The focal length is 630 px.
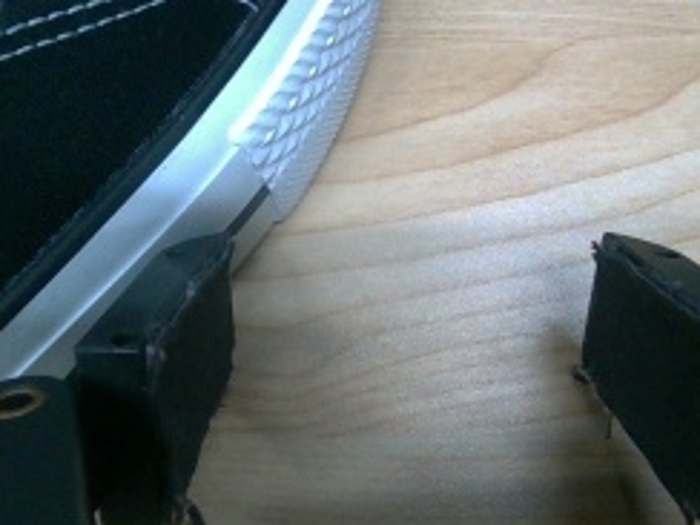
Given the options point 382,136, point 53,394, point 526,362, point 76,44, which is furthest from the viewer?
point 382,136

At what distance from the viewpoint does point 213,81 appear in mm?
93

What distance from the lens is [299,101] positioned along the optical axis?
0.344ft

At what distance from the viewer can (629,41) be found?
143mm

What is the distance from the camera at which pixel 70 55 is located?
0.084 metres

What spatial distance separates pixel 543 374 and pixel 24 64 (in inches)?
3.59

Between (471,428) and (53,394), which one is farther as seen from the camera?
(471,428)

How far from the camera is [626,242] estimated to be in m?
0.086

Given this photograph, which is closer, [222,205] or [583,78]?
[222,205]

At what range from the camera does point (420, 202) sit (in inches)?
4.81

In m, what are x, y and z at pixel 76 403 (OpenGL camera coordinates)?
(-0.028, -0.014, -0.063)

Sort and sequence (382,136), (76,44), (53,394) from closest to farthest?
(53,394) < (76,44) < (382,136)

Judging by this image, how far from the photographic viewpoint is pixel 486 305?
0.112 m

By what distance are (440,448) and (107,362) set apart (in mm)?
58

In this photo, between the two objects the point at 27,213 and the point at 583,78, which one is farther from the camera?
the point at 583,78

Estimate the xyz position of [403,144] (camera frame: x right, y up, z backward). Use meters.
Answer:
(0.011, 0.024, -0.129)

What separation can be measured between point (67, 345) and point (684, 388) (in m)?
0.078

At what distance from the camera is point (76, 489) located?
0.169ft

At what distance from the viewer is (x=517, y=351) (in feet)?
0.353

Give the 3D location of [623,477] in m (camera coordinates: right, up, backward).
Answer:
(0.043, -0.034, -0.098)

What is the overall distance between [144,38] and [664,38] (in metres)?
0.117

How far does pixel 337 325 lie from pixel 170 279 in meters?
0.041

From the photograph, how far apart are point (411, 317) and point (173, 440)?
0.053m
